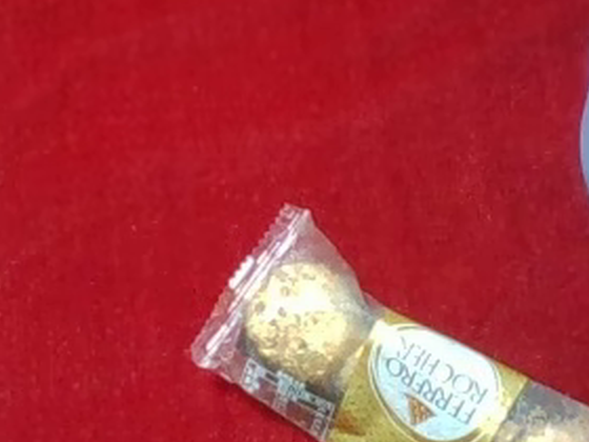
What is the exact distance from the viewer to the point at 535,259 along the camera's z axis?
406 mm

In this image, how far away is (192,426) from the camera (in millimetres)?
380

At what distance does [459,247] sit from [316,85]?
7.9cm

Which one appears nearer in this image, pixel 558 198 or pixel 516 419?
pixel 516 419

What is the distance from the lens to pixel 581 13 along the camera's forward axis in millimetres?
460

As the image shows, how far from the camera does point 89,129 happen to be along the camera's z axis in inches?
17.14

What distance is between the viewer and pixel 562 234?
411mm

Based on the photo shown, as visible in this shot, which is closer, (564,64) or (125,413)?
(125,413)

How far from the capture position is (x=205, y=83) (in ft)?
1.462

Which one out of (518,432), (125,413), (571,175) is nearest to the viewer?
(518,432)

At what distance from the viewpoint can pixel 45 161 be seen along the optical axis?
42.9 centimetres

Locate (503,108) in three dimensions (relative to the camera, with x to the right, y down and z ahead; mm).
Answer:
(70, -38, 438)

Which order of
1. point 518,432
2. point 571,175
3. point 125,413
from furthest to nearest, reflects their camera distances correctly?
point 571,175
point 125,413
point 518,432

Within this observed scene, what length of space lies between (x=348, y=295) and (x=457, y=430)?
0.048 metres

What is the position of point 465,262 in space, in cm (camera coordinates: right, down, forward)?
(5.3, 1.3, 40.7)

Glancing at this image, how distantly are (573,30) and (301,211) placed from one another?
0.438ft

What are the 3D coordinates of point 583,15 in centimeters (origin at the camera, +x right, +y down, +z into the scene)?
(10.1, -7.2, 46.0)

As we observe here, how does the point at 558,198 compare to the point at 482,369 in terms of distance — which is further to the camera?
the point at 558,198

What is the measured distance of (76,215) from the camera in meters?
0.418

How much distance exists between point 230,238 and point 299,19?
0.094 metres

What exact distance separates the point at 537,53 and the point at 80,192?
16.4 cm

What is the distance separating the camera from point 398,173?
42.5cm

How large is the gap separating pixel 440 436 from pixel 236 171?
124mm
